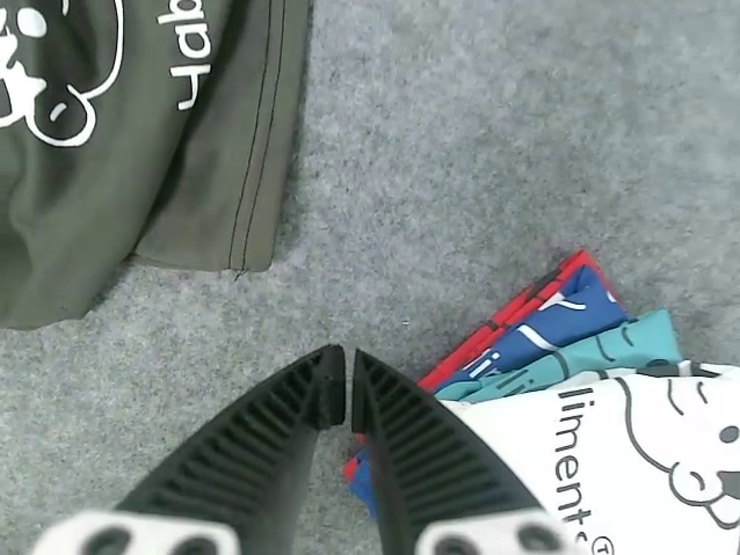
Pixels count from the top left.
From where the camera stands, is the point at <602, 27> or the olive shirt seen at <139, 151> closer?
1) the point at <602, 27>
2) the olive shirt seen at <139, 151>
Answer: 2)
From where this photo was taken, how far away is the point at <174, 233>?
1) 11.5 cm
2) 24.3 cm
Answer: 2)
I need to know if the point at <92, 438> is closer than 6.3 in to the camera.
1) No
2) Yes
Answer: 1)
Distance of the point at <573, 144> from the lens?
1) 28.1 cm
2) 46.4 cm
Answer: 1)
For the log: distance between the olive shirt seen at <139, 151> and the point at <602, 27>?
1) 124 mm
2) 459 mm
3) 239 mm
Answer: 3)
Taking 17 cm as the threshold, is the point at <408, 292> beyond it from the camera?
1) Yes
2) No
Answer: 1)
